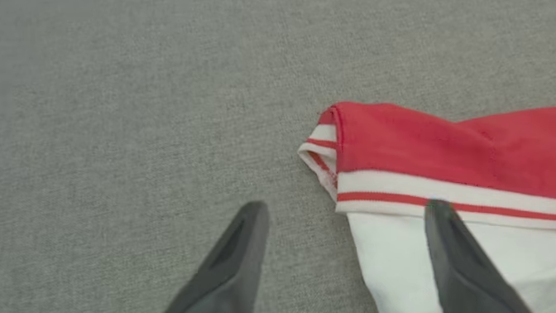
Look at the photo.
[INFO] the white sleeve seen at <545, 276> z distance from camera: 5 in.
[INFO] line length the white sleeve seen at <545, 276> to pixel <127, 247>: 7 in.
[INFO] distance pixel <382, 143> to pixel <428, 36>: 4 in.
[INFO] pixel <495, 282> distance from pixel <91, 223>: 7 in.
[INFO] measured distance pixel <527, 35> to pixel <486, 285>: 9 in.
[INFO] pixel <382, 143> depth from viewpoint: 7 in.
